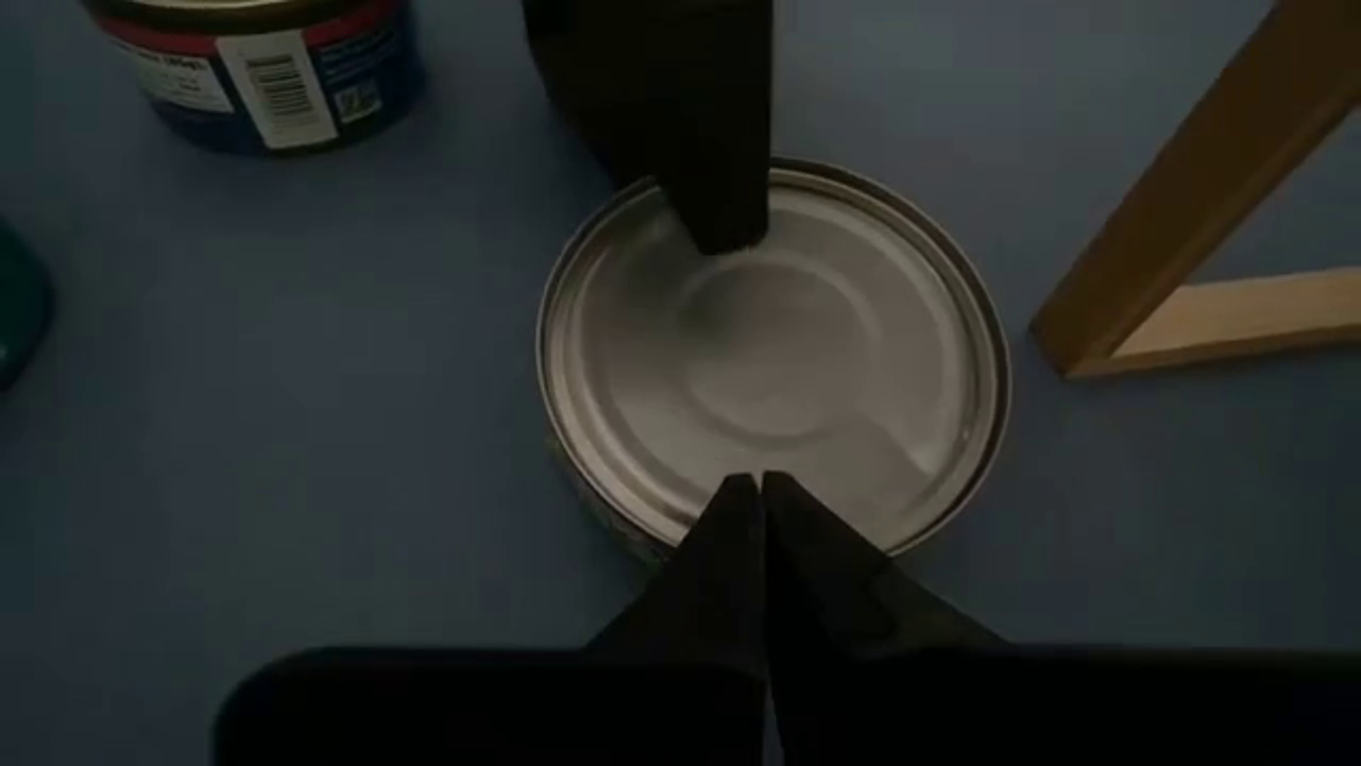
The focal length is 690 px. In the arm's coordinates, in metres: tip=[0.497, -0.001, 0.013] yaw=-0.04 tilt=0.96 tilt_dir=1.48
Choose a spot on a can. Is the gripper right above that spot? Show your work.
Can: pixel (800, 358)
Where the gripper would land: (734, 557)
Gap right in the image ≈ 0.011 m
Gap up in the image ≈ 0.032 m
Image right, in the arm's axes = (cos(yaw), sin(yaw)) = (cos(-0.04), sin(-0.04)) = (0.999, -0.040)
Image up, in the arm's axes = (-sin(yaw), cos(yaw)) = (0.040, 0.999)
Move = gap right × image right + gap up × image up = 0.011 × (0.999, -0.040) + 0.032 × (0.040, 0.999) = (0.012, 0.032) m
New position = tip + move = (0.497, -0.001) + (0.012, 0.032) = (0.509, 0.031) m
Distance to move = √(0.012² + 0.032²) = 0.034 m
Lined up (within 0.02 m)? 0.034 ≥ 0.02, so no
